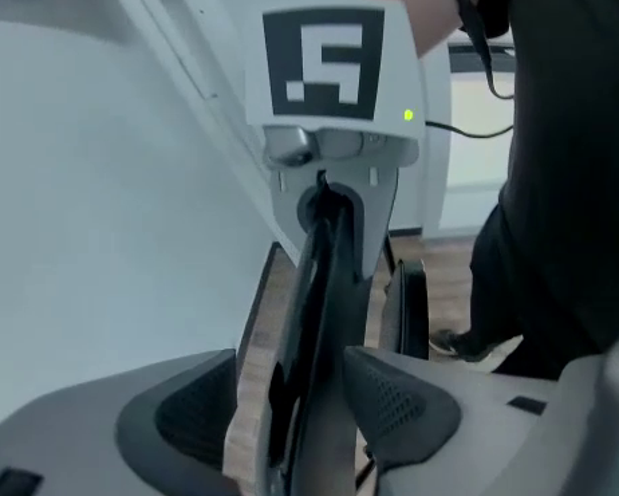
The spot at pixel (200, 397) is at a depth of 0.056 m.
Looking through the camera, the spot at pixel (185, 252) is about 0.851 m away.
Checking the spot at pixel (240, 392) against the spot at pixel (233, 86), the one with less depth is the spot at pixel (233, 86).
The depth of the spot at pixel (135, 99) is 0.594 m.
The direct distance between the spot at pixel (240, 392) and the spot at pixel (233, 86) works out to 1.495 m.
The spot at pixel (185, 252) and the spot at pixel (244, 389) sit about 0.868 m from each other.
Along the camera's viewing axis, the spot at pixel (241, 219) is 1.255 m out.
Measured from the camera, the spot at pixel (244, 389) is 1.021 m away.
